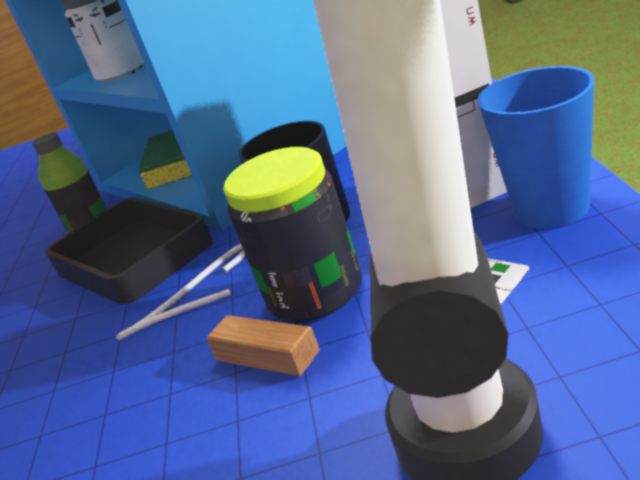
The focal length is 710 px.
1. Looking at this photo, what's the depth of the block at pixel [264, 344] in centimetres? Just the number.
53.0
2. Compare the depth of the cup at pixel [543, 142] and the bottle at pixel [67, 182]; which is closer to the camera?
cup
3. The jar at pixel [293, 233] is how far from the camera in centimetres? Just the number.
53.5
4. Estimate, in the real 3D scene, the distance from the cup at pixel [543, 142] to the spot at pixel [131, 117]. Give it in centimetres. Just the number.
61.4
